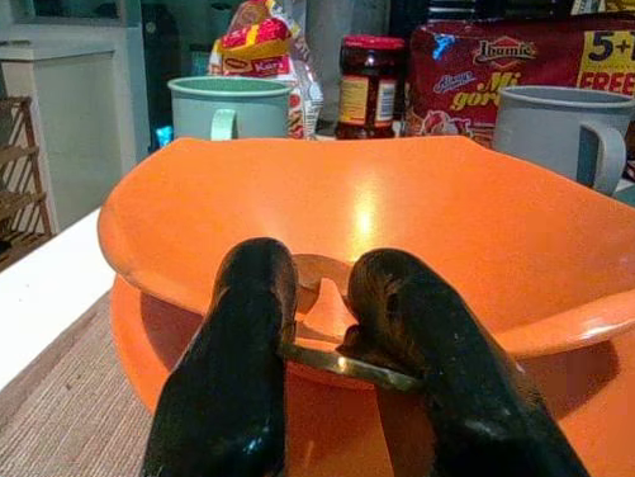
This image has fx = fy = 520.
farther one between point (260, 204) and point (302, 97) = Point (302, 97)
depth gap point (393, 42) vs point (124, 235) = 32cm
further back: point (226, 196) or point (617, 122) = Point (617, 122)
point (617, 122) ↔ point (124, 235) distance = 29cm
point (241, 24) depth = 43cm
